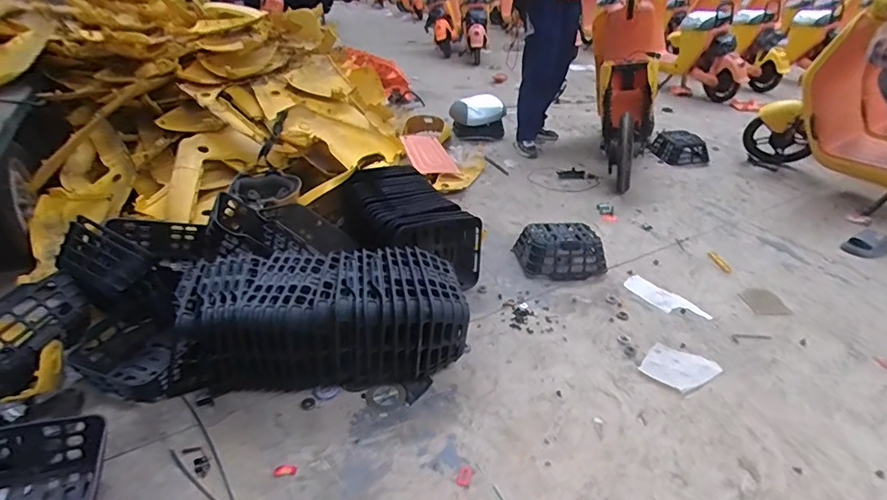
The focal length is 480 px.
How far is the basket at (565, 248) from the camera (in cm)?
182.7
